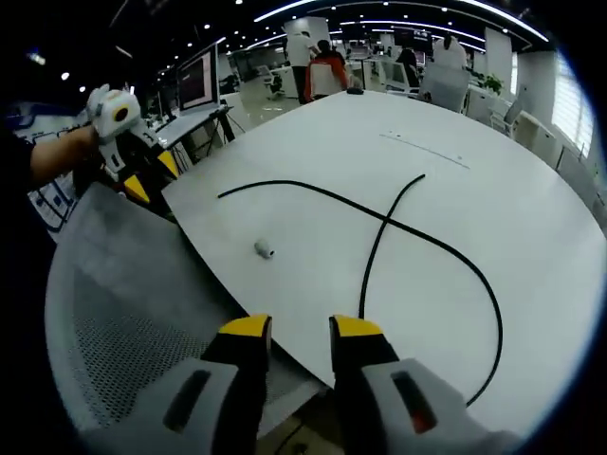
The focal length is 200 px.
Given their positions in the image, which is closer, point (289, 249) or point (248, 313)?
point (248, 313)

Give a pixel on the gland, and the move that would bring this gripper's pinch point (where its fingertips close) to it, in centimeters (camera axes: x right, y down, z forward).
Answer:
(263, 249), offset (-7.0, -2.9, 19.0)

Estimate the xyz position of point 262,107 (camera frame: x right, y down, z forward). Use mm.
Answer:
(-890, -2579, 3616)

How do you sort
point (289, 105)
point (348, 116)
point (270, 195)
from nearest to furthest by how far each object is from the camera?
point (270, 195) < point (348, 116) < point (289, 105)

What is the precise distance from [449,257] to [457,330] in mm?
117

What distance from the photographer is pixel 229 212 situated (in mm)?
394

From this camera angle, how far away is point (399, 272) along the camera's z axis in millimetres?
258

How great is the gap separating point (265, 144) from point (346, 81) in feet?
8.122

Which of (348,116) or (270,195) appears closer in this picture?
(270,195)

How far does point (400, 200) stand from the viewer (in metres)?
0.343

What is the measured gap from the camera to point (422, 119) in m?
0.589

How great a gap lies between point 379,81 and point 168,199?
4.608 m

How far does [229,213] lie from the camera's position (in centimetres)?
39.3

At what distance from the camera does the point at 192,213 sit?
0.418 meters

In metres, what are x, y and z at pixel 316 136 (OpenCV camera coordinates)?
(0.036, -0.282, 0.559)

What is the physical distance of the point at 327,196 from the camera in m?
0.377

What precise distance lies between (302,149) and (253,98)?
5.028 metres

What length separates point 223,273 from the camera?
30.3cm
